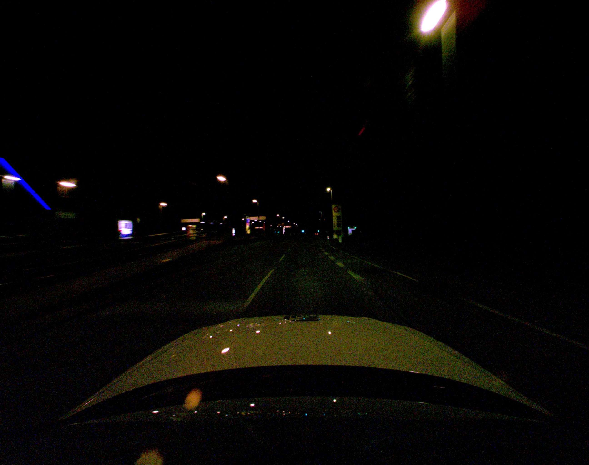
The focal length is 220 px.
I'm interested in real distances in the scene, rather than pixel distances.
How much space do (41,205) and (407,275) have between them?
1864 inches

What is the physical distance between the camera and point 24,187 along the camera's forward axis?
2966 centimetres

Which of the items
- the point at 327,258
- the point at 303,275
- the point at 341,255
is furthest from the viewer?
the point at 341,255

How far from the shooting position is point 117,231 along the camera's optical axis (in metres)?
42.5

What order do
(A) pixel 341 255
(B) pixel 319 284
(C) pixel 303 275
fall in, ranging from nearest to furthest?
(B) pixel 319 284
(C) pixel 303 275
(A) pixel 341 255

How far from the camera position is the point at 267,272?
8453 millimetres

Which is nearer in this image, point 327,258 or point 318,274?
point 318,274

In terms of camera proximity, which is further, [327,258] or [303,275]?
[327,258]

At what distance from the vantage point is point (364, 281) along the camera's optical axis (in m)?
6.49

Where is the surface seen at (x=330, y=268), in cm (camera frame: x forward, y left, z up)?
(898, -131, -149)

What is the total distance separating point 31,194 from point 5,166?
4.08 meters

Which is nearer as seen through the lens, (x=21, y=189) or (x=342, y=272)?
(x=342, y=272)

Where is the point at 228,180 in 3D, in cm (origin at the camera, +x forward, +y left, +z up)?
(1468, 469, 332)

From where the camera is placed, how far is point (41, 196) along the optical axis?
36.9 m

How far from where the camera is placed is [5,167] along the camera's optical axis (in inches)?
1096

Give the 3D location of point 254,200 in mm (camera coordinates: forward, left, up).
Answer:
(24621, 4975, 3415)

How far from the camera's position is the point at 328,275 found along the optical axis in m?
7.43

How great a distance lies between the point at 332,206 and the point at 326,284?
33.2 meters

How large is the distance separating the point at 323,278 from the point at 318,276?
0.31 meters

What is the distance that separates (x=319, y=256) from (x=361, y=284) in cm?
778

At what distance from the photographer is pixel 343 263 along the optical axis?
1046 centimetres

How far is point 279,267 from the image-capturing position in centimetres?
963

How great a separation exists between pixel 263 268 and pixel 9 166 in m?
41.1
